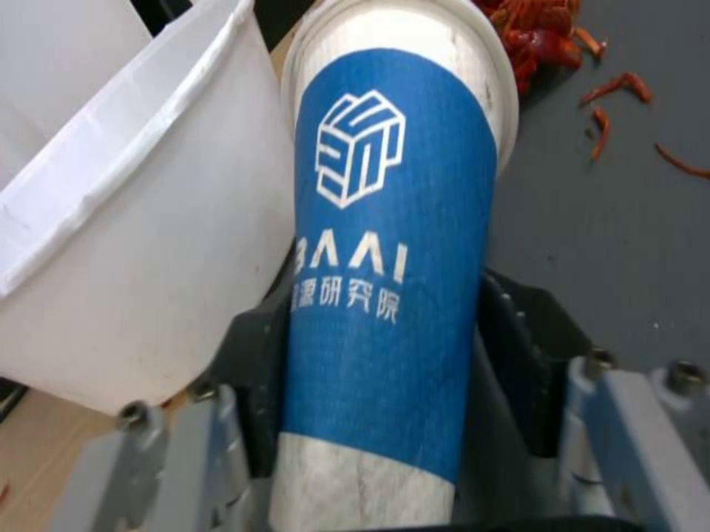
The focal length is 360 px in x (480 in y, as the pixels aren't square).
Of the white bowl located at (134, 244) and the spot at pixel (586, 119), which is a longer way from the camera? the spot at pixel (586, 119)
How far into the scene is the blue cup located at (392, 259), counting from the camera? about 9.6 cm
what depth is the spot at pixel (447, 153) at about 10.3 cm
Compute the depth of the spot at pixel (342, 329) in camera coordinates. about 9.4 cm
